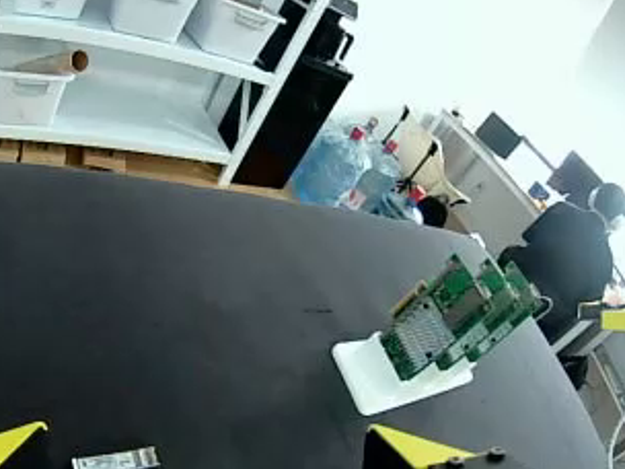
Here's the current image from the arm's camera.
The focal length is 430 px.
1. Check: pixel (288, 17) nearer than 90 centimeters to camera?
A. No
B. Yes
A.
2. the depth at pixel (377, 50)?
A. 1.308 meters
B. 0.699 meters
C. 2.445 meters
C.
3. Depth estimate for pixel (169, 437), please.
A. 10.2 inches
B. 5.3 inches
A.
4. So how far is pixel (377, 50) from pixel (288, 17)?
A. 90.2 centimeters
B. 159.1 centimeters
A.
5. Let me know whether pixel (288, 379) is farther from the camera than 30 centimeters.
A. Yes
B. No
A.
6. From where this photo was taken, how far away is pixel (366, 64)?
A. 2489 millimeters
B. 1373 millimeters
A.
